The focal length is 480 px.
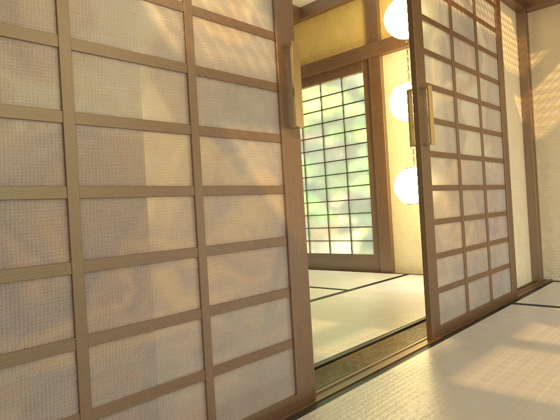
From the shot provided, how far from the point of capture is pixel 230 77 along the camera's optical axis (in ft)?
5.08

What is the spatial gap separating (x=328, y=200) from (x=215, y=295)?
4.15m

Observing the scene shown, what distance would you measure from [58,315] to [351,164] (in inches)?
174

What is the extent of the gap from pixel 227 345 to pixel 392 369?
87 centimetres

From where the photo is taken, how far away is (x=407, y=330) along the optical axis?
106 inches

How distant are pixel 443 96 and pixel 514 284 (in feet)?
4.98

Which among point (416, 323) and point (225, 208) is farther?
point (416, 323)

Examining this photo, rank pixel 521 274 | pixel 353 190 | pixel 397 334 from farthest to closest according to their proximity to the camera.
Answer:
pixel 353 190 → pixel 521 274 → pixel 397 334

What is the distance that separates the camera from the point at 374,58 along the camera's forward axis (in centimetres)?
498

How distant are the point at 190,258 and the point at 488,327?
6.20 ft

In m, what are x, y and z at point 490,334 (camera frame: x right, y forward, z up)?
(1.07, 2.47, -0.64)

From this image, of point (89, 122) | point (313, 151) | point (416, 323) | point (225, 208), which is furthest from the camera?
point (313, 151)

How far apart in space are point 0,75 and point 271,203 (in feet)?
2.89

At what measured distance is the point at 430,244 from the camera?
8.16 feet

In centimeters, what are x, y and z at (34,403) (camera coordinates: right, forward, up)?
(-55, 108, -43)

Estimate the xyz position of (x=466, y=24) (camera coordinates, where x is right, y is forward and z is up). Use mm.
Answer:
(1152, 2992, 1142)

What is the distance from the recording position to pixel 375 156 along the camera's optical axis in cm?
501

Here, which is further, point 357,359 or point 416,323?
point 416,323

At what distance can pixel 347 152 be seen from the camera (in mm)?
5338

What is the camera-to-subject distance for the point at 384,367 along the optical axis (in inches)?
82.0

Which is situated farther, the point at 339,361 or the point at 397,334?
the point at 397,334

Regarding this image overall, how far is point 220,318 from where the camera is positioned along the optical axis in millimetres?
1479

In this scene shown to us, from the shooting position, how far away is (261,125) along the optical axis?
165 centimetres
